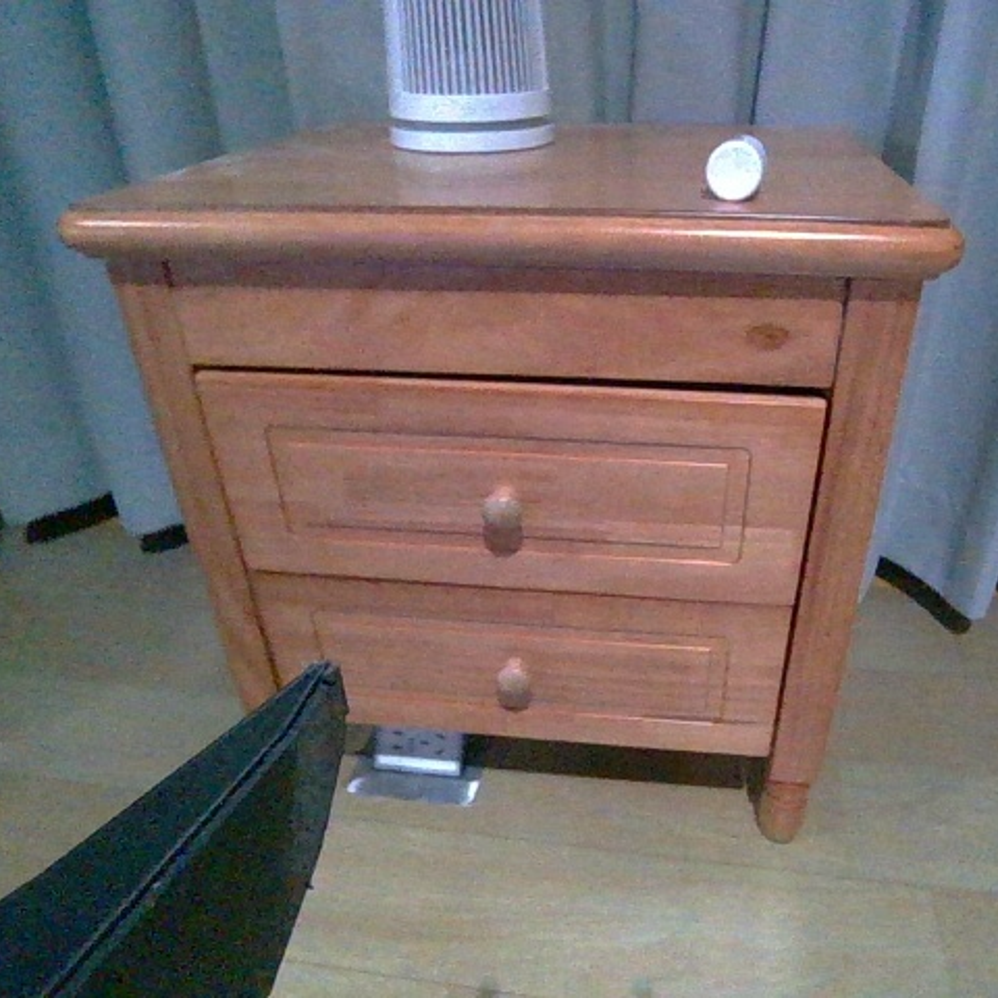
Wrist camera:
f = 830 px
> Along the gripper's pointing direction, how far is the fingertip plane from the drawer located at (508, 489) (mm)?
About 371 millimetres along the axis.
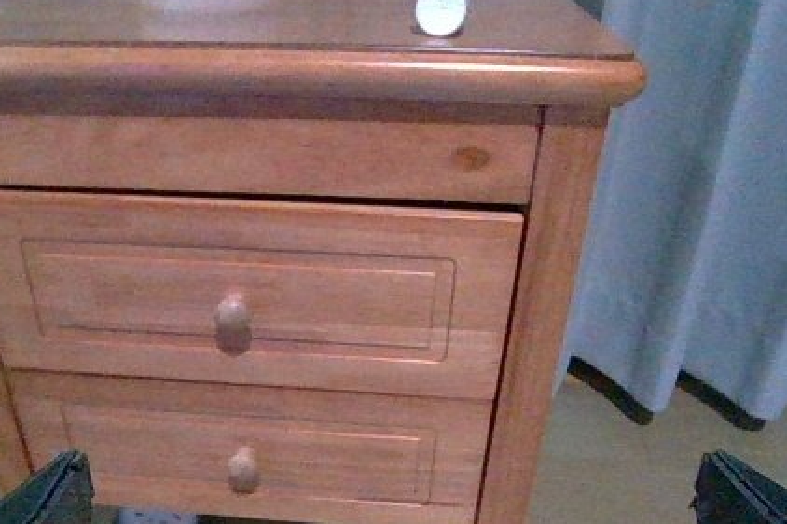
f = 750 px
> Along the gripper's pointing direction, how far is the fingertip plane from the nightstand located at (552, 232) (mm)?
About 355 millimetres along the axis.
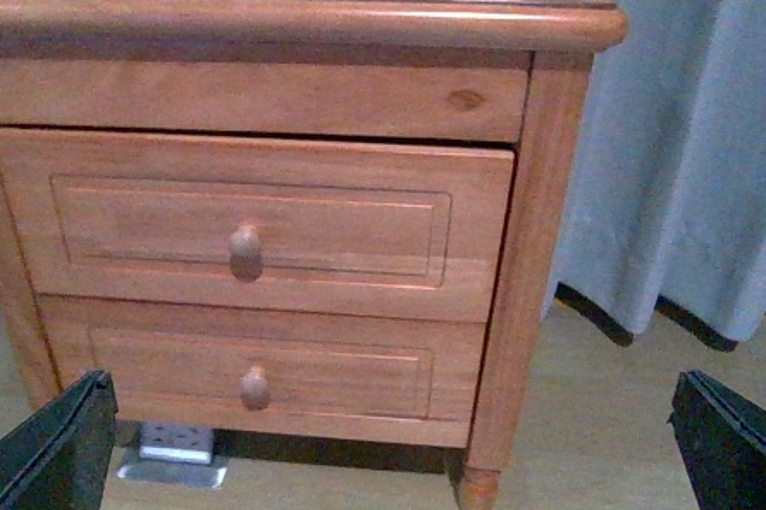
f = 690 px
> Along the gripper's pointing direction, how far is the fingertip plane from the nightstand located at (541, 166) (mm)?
About 355 millimetres along the axis.
